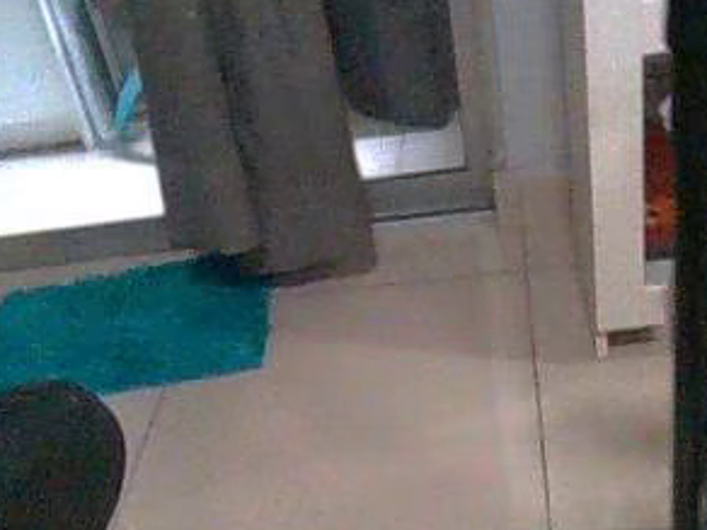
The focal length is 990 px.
- What is the depth value of the point at [693, 325]? Answer in a sentence.
- The camera is 46.6 cm from the point at [693, 325].
- Determine whether the point at [688, 146] or the point at [18, 482] is closer to the camera. Tell me briefly.
- the point at [18, 482]
- please estimate depth for the point at [267, 20]
Tell me briefly.
- Close to 128.0 cm.
- Give me the depth of the point at [56, 446]. Answer in a sentence.
- It's roughly 8.1 cm from the lens.
- Checking: how far is the point at [683, 369] from my camera right now? Answer in a sentence.
- Its depth is about 48.3 cm.
- Please give distance of the point at [683, 369] from the point at [693, 325]. Answer in a sentence.
- I'd say 2.8 cm.
- What is the distance between the camera and the point at [102, 446]? Tell me briefly.
- Maybe 9.2 cm.
